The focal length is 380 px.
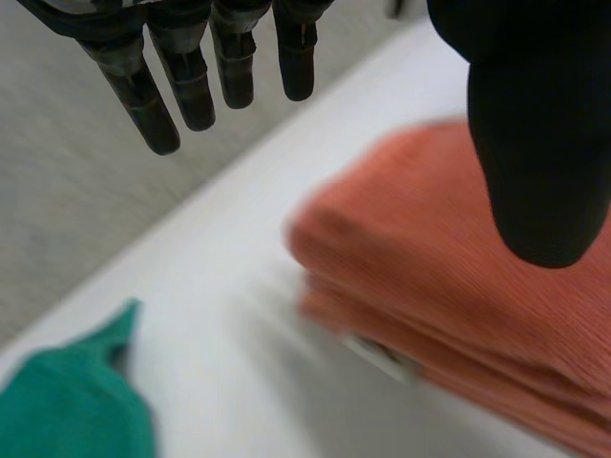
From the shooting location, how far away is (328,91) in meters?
0.712

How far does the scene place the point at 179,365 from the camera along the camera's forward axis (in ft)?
0.967

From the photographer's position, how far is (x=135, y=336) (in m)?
0.365

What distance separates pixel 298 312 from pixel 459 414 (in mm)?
127

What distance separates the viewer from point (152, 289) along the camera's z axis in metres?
0.429

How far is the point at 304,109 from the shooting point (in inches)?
27.71

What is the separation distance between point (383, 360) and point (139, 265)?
0.412 meters

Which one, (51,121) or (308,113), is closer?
(51,121)

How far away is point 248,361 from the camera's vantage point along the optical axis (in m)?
0.260

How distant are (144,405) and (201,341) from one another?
0.197 feet

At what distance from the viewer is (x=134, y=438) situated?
0.245m

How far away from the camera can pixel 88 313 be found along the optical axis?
1.574ft

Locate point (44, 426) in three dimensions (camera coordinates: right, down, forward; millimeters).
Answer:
(-222, 165, 315)

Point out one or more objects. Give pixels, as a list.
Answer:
- towel (478, 297)

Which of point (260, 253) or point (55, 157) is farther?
point (55, 157)

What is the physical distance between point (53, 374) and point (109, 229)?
311 mm

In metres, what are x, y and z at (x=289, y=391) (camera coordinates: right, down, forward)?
(-0.010, 0.095, 0.223)

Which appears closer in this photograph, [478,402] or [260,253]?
[478,402]
